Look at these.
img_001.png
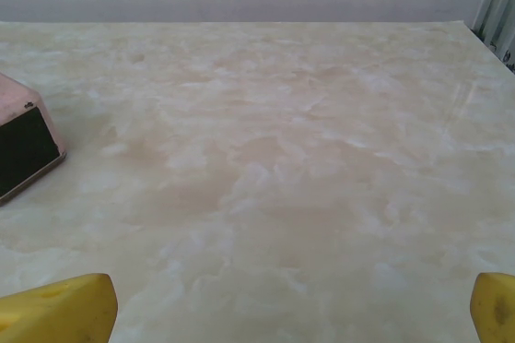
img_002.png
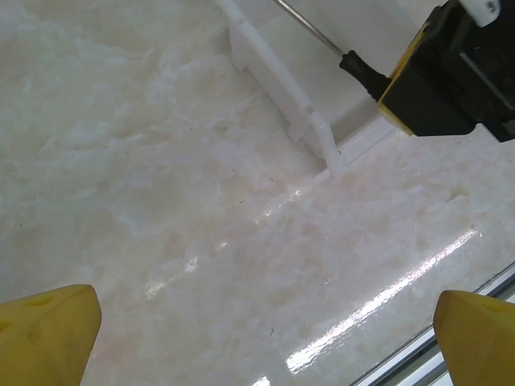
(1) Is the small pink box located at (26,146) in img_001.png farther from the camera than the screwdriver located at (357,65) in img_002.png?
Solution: No
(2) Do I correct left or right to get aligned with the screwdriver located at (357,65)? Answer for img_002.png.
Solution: Right
